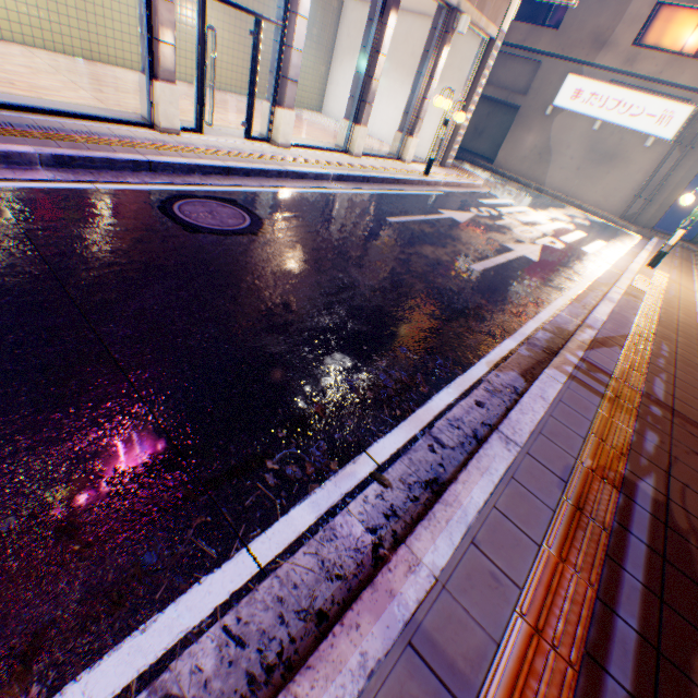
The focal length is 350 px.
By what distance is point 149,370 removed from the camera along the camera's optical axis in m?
2.61

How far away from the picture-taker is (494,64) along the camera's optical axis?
69.4 ft

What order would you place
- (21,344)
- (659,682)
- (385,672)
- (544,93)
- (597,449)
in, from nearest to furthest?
(385,672) < (659,682) < (21,344) < (597,449) < (544,93)

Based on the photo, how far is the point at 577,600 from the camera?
194 cm

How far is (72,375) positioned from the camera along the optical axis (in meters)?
2.39

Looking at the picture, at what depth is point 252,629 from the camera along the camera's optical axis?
161 cm

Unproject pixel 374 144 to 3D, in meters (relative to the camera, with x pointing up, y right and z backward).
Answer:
(8.61, 1.08, -14.69)

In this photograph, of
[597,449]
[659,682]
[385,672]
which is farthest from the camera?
[597,449]

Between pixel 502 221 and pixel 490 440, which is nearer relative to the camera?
pixel 490 440

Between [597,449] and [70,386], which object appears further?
[597,449]

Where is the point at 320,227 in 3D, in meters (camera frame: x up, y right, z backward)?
(2.06, -0.49, -5.91)

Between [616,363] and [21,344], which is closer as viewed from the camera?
[21,344]

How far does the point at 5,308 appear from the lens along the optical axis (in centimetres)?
268

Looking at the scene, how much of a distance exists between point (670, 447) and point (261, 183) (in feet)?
23.8

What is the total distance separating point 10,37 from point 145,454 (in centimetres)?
1420

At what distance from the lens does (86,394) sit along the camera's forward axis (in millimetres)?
2312

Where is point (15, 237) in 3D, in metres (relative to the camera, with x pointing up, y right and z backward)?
(1.09, -3.24, -3.39)

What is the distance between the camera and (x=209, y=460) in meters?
2.20

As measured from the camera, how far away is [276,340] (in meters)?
3.29

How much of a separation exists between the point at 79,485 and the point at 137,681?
0.98m

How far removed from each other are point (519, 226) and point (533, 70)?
1609cm

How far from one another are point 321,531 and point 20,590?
1367 millimetres

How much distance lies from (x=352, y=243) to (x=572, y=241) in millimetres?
9288
